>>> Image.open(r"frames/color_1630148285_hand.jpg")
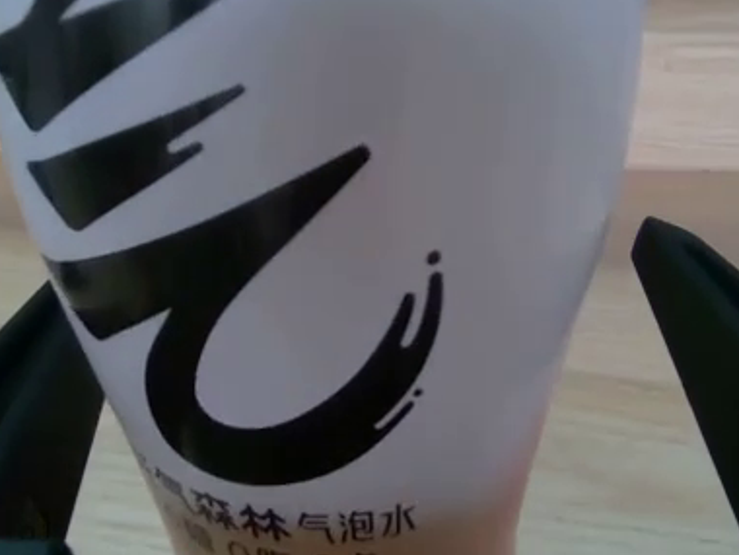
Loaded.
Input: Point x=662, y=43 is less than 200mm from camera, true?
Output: No.
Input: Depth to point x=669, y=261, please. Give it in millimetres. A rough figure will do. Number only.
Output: 110
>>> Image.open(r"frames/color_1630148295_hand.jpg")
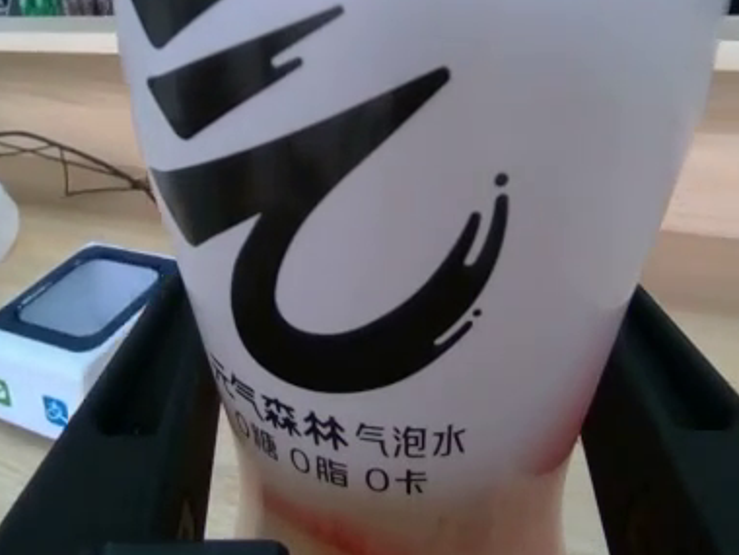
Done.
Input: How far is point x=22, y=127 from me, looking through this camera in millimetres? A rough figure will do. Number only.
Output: 792
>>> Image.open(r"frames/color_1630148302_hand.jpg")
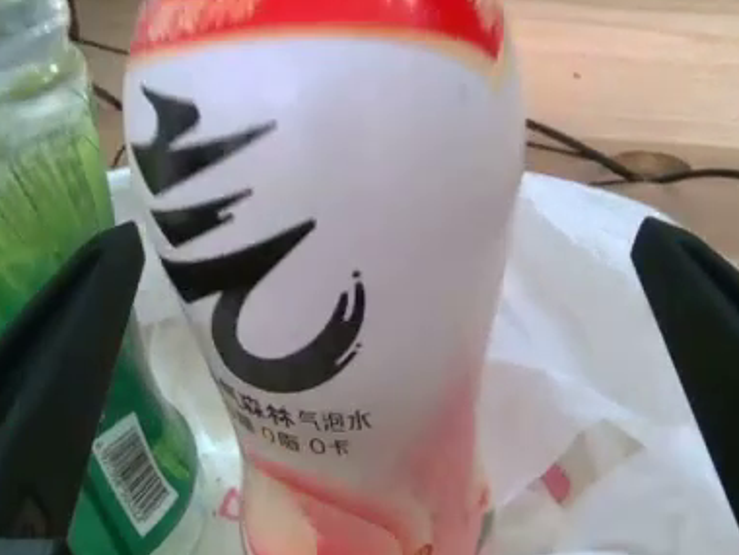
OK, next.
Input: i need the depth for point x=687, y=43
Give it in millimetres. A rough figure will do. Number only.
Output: 382
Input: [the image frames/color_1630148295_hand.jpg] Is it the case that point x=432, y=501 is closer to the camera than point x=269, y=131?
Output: No.
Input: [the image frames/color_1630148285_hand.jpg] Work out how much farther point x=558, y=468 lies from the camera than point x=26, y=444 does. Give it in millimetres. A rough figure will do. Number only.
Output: 124
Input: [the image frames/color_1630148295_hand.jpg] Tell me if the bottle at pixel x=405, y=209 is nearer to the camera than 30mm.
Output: No.
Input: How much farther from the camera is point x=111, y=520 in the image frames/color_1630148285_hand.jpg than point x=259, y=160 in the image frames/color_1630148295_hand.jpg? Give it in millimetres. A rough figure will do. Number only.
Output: 122
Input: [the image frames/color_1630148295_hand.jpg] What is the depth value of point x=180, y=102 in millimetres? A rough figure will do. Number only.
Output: 65
